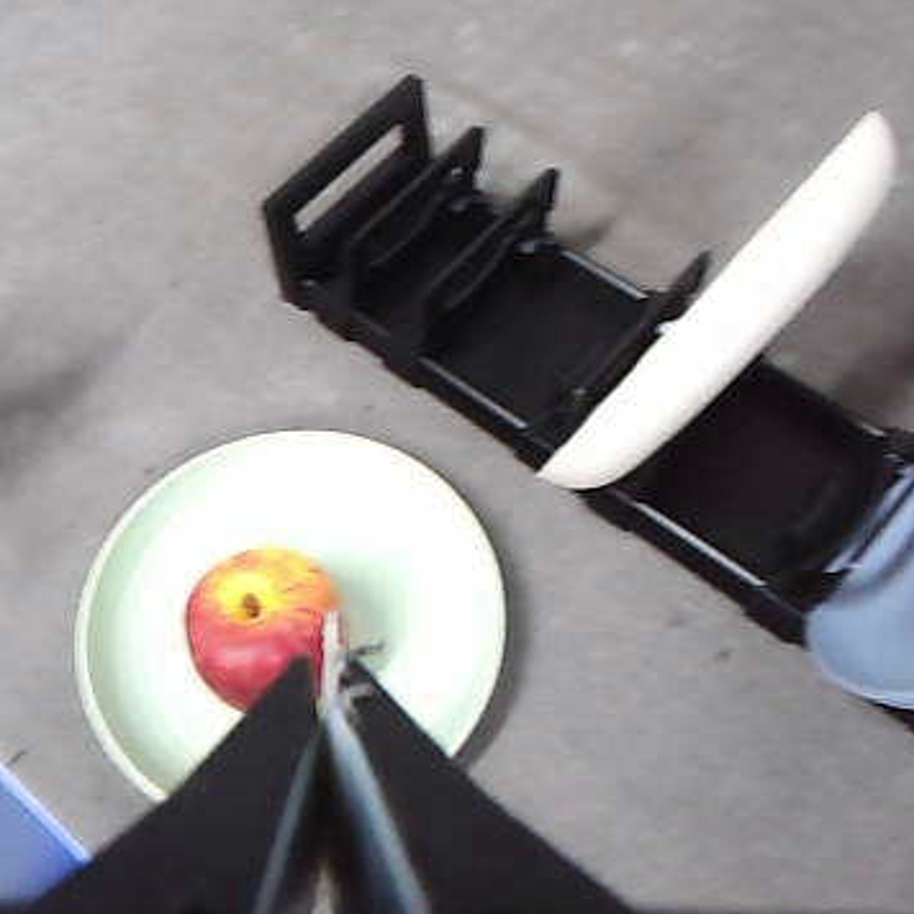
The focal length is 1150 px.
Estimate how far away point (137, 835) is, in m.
0.088
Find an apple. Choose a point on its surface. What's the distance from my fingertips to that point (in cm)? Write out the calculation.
Where the fingertips would meet: pixel (327, 686), depth ≈ 13.4 cm
Apple: pixel (260, 607), depth ≈ 50.7 cm
Ahead = object depth − fingertip depth = 50.7 − 13.4 = 37.3 cm
Right of the fingertips ≈ -3.0 cm
Down from the fingertips ≈ 3.7 cm
Total distance = √(ahead² + right² + down²) = √(37.3² + (-3.0)² + 3.7²) = 37.6 cm
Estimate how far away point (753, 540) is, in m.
0.553
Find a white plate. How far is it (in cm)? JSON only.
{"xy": [401, 545], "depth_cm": 57.4}
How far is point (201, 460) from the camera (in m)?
0.593
